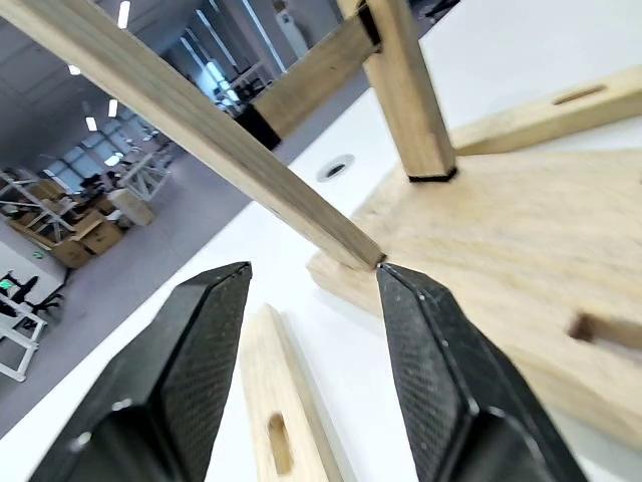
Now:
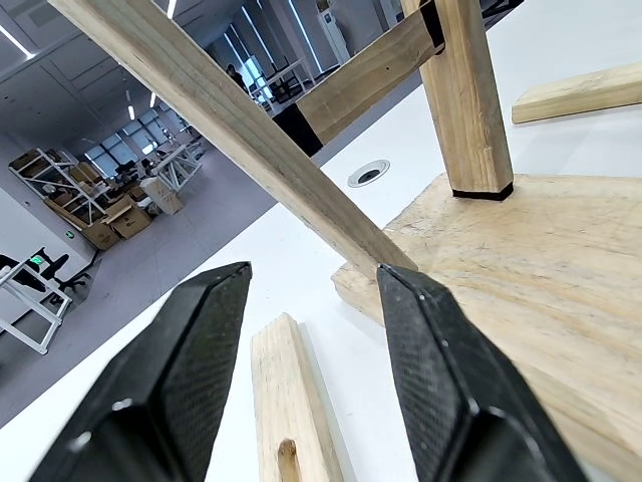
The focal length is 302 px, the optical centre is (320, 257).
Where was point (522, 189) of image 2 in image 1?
[463, 169]
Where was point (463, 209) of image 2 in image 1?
[417, 192]
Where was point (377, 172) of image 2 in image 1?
[343, 166]
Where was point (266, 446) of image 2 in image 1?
[256, 422]
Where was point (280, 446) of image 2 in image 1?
[269, 420]
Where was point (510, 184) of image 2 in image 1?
[453, 166]
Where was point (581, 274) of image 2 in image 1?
[512, 238]
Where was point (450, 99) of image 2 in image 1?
[395, 93]
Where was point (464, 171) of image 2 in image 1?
[415, 158]
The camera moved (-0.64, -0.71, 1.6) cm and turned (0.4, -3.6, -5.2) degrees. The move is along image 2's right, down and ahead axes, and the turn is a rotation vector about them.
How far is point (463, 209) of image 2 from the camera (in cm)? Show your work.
Same point in image 1: (417, 192)
Lens distortion: small
With the camera's turn undone = (417, 192) rotated by (-0.4, 3.6, 5.2) degrees = (444, 203)
Shift in x = 444 - 463 = -19 px
Pixels from centre = 444 - 320 = 124 px
Depth = (focal length * move right - pixels from centre * move ahead) / shift = (302 * (-0.64) - 124 * 1.6) / (-19) = (-193.28 - 198.4) / (-19) = -391.68 / (-19) = 20.6 cm
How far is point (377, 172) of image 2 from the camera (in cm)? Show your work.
Same point in image 1: (343, 166)
Lens distortion: small
With the camera's turn undone = (343, 166) rotated by (-0.4, 3.6, 5.2) degrees = (370, 171)
Shift in x = 370 - 377 = -7 px, too small to triangulate
Estimated depth: about 38.3 cm
